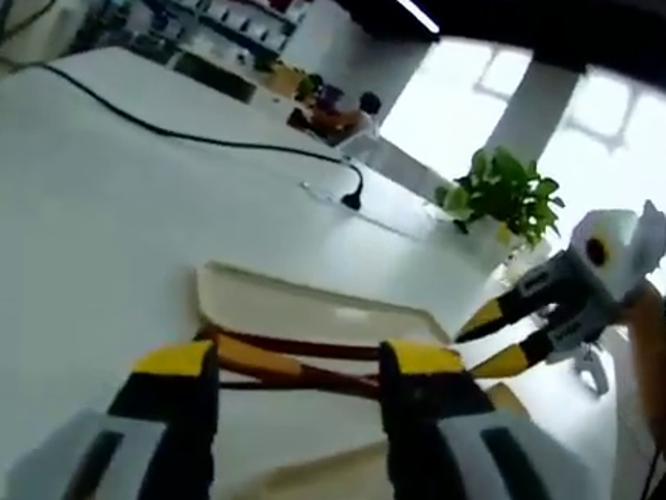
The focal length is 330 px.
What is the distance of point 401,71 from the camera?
390.3 cm

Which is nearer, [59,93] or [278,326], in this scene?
[278,326]

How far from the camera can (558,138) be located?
211.0 cm

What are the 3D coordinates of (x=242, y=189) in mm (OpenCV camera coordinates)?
(-97, -65, 334)

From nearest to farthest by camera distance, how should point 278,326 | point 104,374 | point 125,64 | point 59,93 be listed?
point 104,374 → point 278,326 → point 59,93 → point 125,64

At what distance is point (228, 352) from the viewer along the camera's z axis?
0.143 metres

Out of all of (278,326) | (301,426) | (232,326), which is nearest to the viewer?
(301,426)

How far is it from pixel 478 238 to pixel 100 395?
1.018m

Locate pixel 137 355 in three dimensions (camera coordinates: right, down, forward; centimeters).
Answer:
(-8.1, 4.9, 11.5)

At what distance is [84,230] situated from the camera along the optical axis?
14.2 cm

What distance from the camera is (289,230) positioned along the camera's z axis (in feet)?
1.039

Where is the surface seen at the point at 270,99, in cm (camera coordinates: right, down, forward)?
(-52.9, -128.6, 251.9)

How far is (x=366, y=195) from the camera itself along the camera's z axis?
0.711 meters

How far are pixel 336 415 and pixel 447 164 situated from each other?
3.296 metres

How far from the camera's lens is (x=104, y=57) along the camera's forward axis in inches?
17.61

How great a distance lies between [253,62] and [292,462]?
3.343 metres

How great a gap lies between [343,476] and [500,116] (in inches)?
127.91

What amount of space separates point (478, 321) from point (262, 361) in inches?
7.04

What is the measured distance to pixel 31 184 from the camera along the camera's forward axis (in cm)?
13.0

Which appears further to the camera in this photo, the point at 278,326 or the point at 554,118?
the point at 554,118

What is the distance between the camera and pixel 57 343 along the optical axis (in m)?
0.089

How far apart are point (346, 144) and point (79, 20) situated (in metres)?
3.180

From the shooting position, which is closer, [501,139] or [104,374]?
[104,374]
